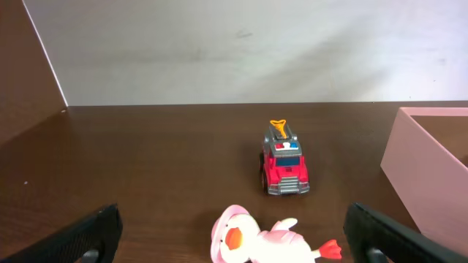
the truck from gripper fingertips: 241 mm
